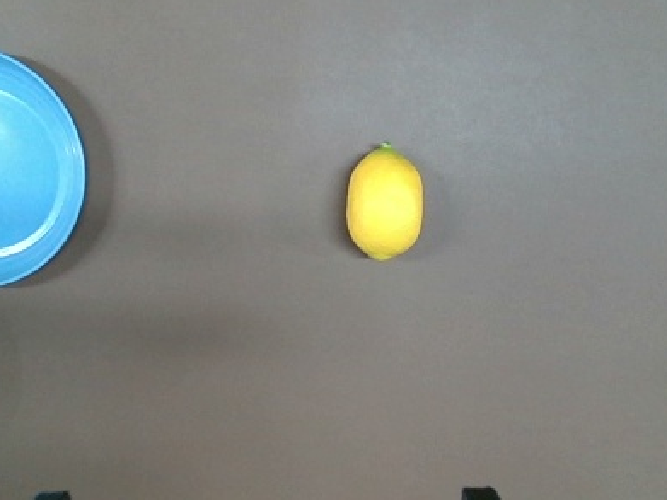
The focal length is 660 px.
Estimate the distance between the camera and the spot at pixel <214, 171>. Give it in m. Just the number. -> 0.558
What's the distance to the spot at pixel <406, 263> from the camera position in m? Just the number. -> 0.572
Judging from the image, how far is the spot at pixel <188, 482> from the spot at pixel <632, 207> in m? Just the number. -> 0.460
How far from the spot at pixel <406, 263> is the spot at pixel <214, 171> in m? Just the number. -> 0.182
